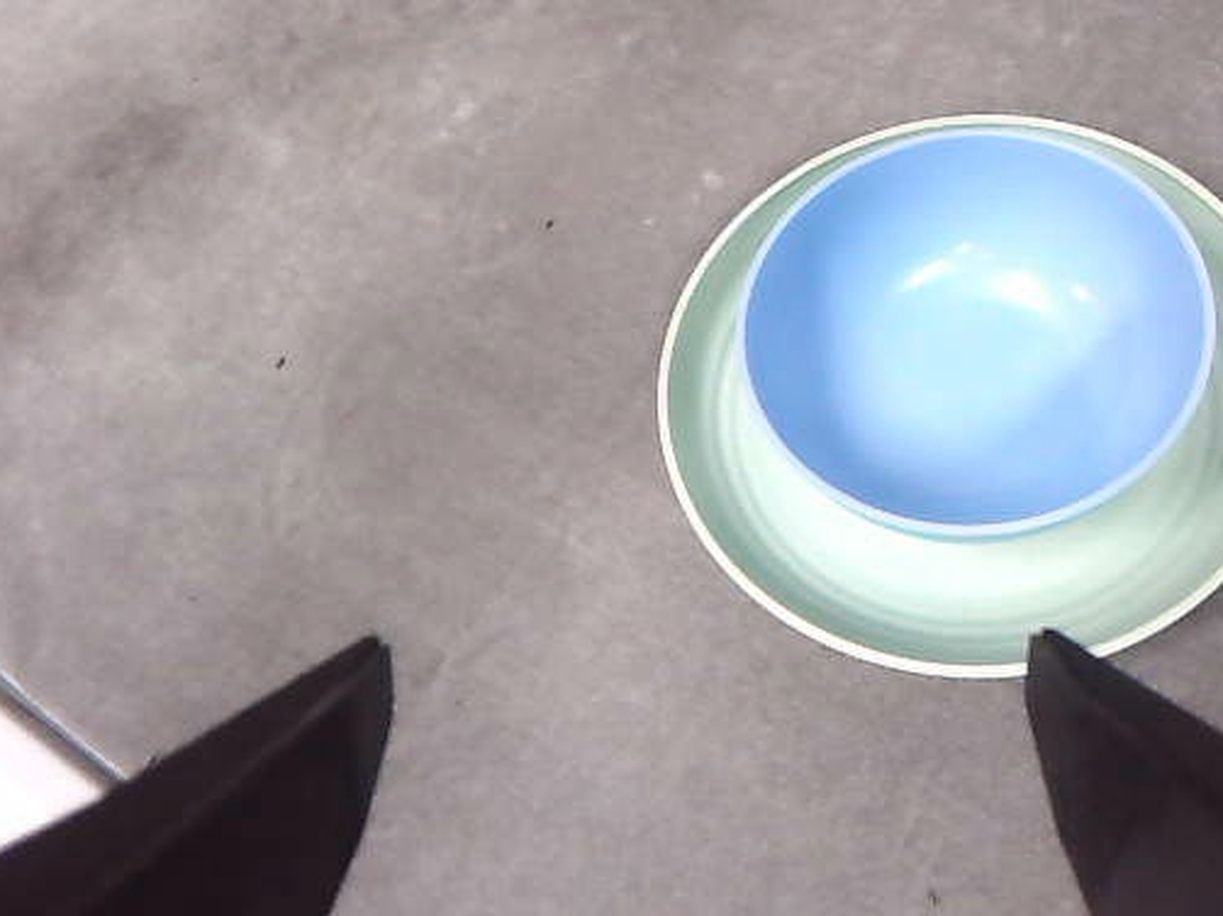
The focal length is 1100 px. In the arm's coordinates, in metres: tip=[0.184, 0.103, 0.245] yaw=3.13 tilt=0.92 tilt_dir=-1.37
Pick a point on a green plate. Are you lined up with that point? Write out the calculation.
Green plate: pixel (892, 598)
Spot straight below the gripper: (915, 898)
Error right in the picture ≈ 0.001 m
Error up in the picture ≈ 0.086 m
Picture right, in the arm's axes = (cos(yaw), sin(yaw)) = (cos(3.13), sin(3.13)) = (-1.000, 0.012)
Picture up, in the arm's axes = (-sin(yaw), cos(yaw)) = (-0.012, -1.000)
Move = error right × picture right + error up × picture up = 0.001 × (-1.000, 0.012) + 0.086 × (-0.012, -1.000) = (-0.002, -0.086) m
Target = tip + move = (0.184, 0.103) + (-0.002, -0.086) = (0.182, 0.017) m
Length of the move = √((-0.002)² + (-0.086)²) = 0.086 m
Lined up (within 0.02 m)? 0.086 ≥ 0.02, so no
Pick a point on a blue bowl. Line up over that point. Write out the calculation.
Blue bowl: pixel (978, 322)
Spot straight below the gripper: (915, 898)
Error right in the picture ≈ 0.039 m
Error up in the picture ≈ 0.183 m
Picture right, in the arm's axes = (cos(yaw), sin(yaw)) = (cos(3.13), sin(3.13)) = (-1.000, 0.012)
Picture up, in the arm's axes = (-sin(yaw), cos(yaw)) = (-0.012, -1.000)
Move = error right × picture right + error up × picture up = 0.039 × (-1.000, 0.012) + 0.183 × (-0.012, -1.000) = (-0.041, -0.183) m
Target = tip + move = (0.184, 0.103) + (-0.041, -0.183) = (0.143, -0.080) m
Length of the move = √((-0.041)² + (-0.183)²) = 0.188 m
Lined up before moving (within 0.02 m)? 0.188 ≥ 0.02, so no
